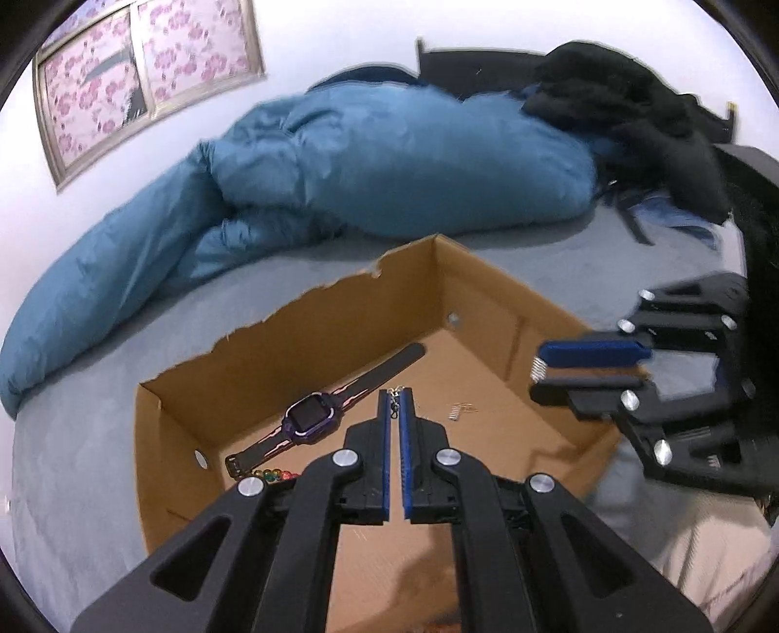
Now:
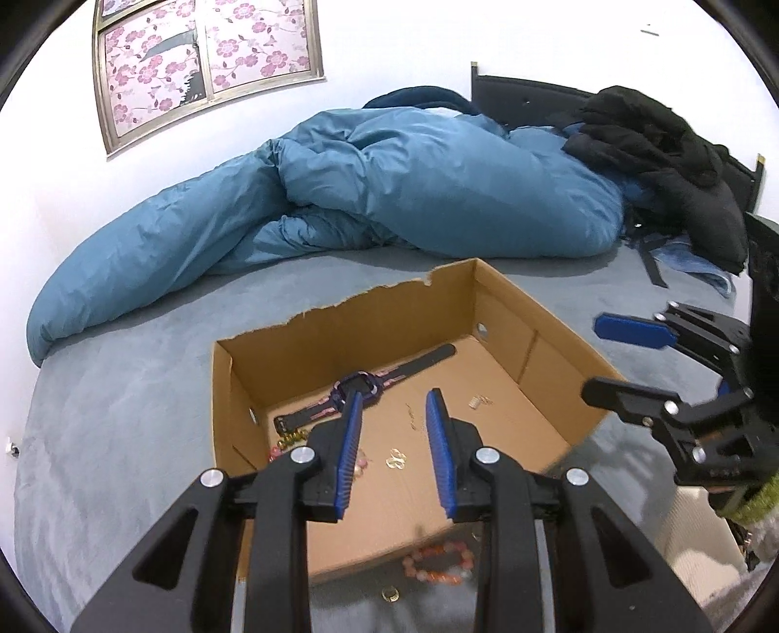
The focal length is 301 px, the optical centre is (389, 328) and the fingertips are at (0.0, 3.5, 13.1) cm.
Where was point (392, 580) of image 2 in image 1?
out of view
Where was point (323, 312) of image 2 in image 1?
[251, 331]
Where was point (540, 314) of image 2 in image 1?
[519, 292]
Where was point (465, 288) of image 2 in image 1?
[426, 272]
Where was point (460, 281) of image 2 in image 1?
[418, 265]
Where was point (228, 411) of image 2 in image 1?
[158, 465]
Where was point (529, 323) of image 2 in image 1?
[507, 304]
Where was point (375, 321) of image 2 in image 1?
[318, 329]
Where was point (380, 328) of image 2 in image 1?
[326, 338]
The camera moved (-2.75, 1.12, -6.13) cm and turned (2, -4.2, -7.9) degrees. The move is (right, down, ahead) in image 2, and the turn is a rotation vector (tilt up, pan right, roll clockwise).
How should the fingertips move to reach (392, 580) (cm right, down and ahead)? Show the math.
In image 1: out of view, so can't triangulate
Depth ~ 17.9 cm
Right of the camera ~ 0.2 cm
Down from the camera ~ 20.4 cm
Offset = (right, down, depth) - fingertips = (0.2, 20.4, 17.9) - (0.0, 3.5, 13.1) = (0.2, 16.9, 4.8) cm
Would closing now pinch that exact spot? no
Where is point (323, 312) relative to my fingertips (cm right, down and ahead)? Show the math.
In image 1: (251, 331)
Lens distortion: too large to triangulate
Depth ~ 28.4 cm
Right of the camera ~ -6.4 cm
Down from the camera ~ -1.5 cm
Offset = (right, down, depth) - fingertips = (-6.4, -1.5, 28.4) - (0.0, 3.5, 13.1) = (-6.4, -5.0, 15.3) cm
Would closing now pinch that exact spot? no
